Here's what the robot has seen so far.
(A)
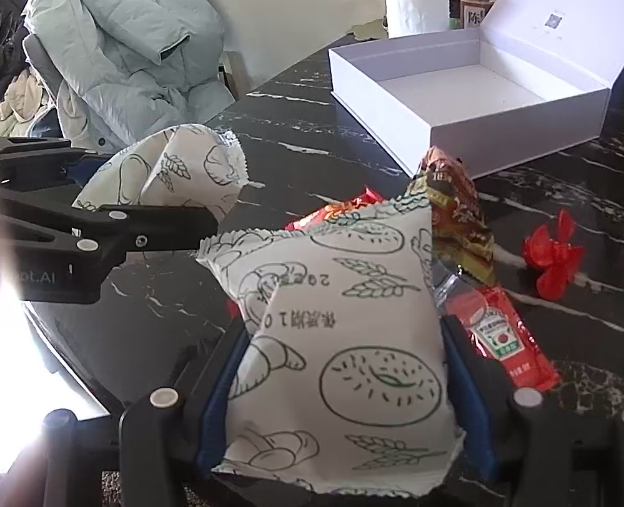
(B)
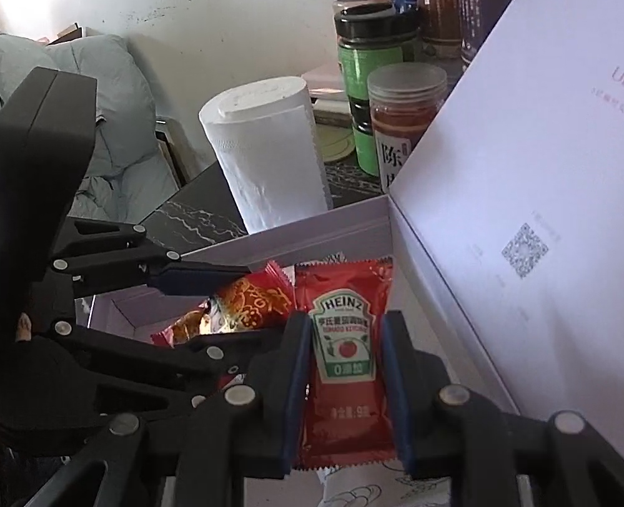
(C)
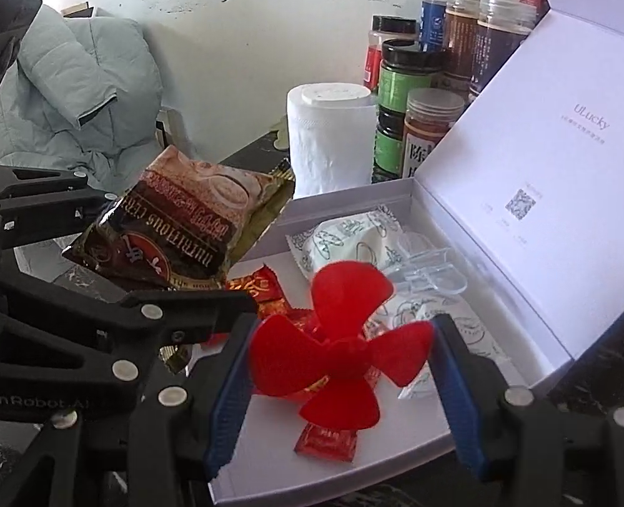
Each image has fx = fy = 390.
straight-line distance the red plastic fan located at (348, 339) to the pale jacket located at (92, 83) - 0.803m
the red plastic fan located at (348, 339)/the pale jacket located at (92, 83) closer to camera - The red plastic fan
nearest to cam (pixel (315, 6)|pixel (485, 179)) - Pixel (485, 179)
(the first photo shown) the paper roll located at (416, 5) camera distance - 0.399m
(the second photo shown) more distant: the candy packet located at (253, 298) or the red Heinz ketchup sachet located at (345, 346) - The candy packet
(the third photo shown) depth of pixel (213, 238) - 0.149m
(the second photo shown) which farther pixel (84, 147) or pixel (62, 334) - Pixel (62, 334)
